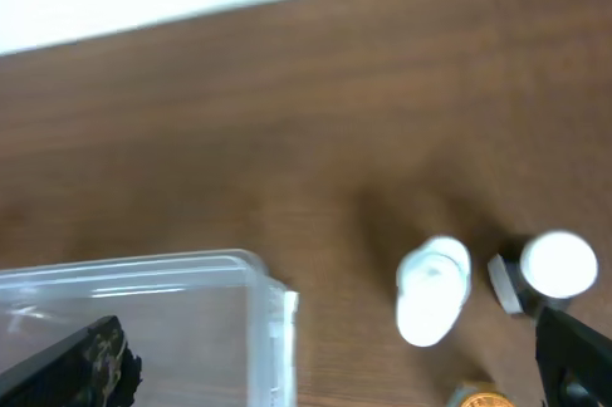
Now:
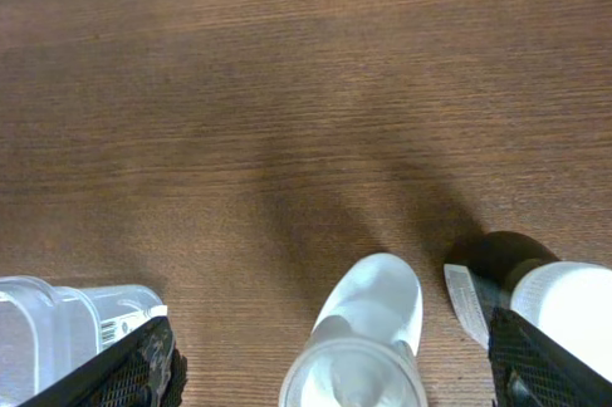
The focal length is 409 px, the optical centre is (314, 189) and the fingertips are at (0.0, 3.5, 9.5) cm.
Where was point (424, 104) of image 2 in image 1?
[471, 158]
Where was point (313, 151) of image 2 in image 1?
[393, 191]
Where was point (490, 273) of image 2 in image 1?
[511, 254]
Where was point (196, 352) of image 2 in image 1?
[312, 329]
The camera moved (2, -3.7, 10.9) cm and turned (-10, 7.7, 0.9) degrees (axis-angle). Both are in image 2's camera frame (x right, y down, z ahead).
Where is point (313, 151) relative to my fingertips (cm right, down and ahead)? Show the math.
Same point in image 1: (393, 191)
Lens distortion: small
Without the rotation = (393, 191) rotated by (10, -7.7, -0.9) degrees = (337, 119)
Shift in y = 119 − 151 = -32 px
Pixels from centre = 119 − 189 = -70 px
Depth = (focal length × move down − pixels from centre × move ahead) / shift = (409 × (-3.7) − (-70) × 10.9) / (-32) = (-1513.3 − (-763)) / (-32) = -750.3 / (-32) = 23.4 cm
Right of the camera = (x − centre x) × depth / focal length = (313 − 314) × 23.4 / 409 = -0.1 cm
Down from the camera = (y − centre y) × depth / focal length = (151 − 189) × 23.4 / 409 = -2.2 cm
From the fingertips = (right, down, depth) − fingertips = (-0.1, -2.2, 23.4) − (0.0, 3.5, 9.5) = (-0.1, -5.7, 13.9) cm
Between the fingers? no
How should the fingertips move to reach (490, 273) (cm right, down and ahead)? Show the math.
Same point in image 1: (511, 254)
Lens distortion: small
Without the rotation = (511, 254) rotated by (10, -7.7, -0.9) degrees = (446, 178)
Shift in y = 178 − 273 = -95 px
Pixels from centre = 178 − 189 = -11 px
Depth = (focal length × move down − pixels from centre × move ahead) / shift = (409 × (-3.7) − (-11) × 10.9) / (-95) = (-1513.3 − (-119.9)) / (-95) = -1393.4 / (-95) = 14.7 cm
Right of the camera = (x − centre x) × depth / focal length = (490 − 314) × 14.7 / 409 = 6.3 cm
Down from the camera = (y − centre y) × depth / focal length = (273 − 189) × 14.7 / 409 = 3.0 cm
From the fingertips = (right, down, depth) − fingertips = (6.3, 3.0, 14.7) − (0.0, 3.5, 9.5) = (6.3, -0.5, 5.2) cm
Between the fingers? no
